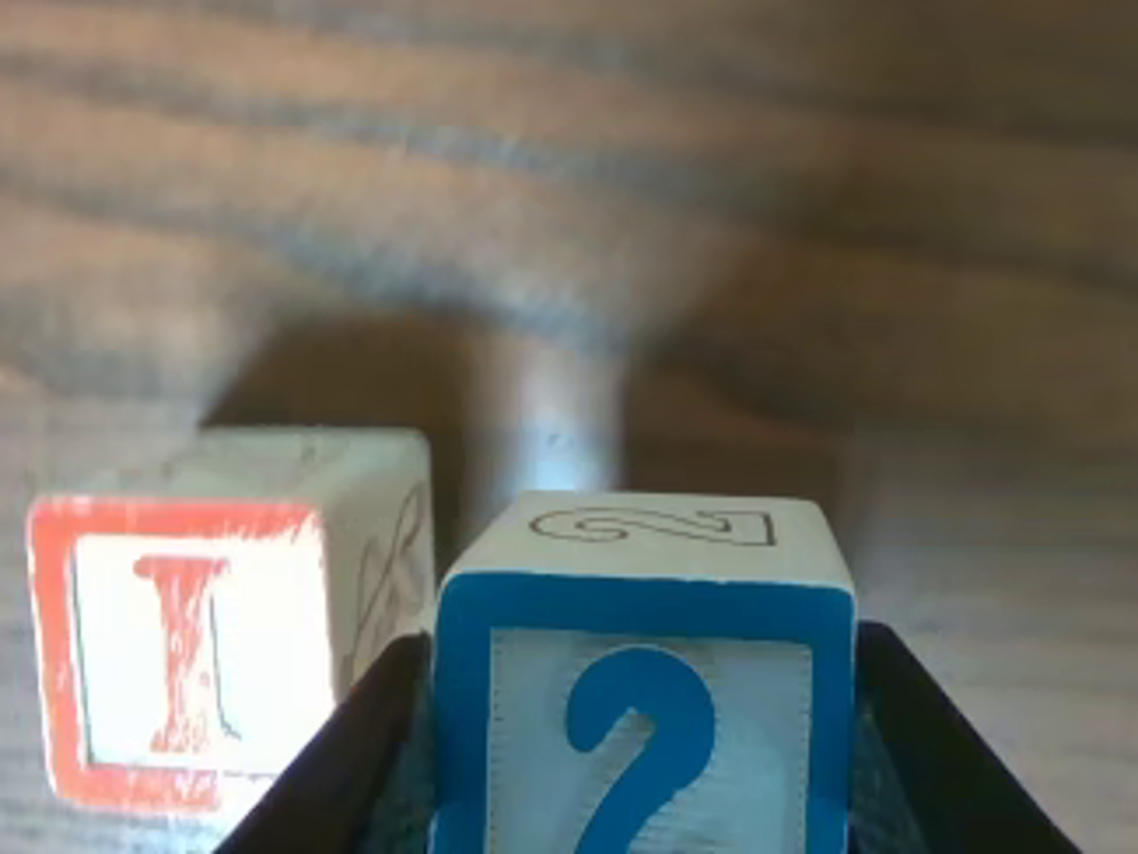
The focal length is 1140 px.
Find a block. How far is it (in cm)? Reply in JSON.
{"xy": [642, 610], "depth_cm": 7.8}
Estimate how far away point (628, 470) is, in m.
0.13
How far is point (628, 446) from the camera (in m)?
0.13
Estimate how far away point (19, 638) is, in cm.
14.2
